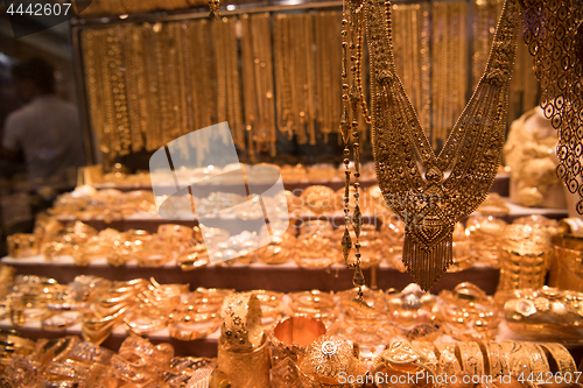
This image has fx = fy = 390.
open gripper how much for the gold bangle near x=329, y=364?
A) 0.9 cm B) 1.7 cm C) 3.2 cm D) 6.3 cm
D
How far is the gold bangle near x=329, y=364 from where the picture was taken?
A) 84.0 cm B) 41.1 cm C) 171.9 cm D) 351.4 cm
B
